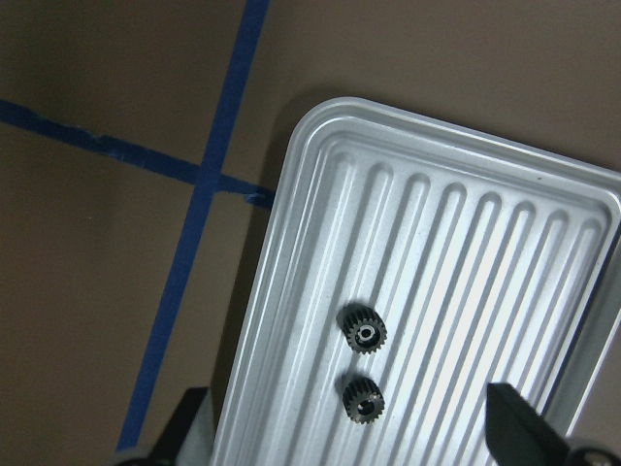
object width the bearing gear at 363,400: 2.0 centimeters
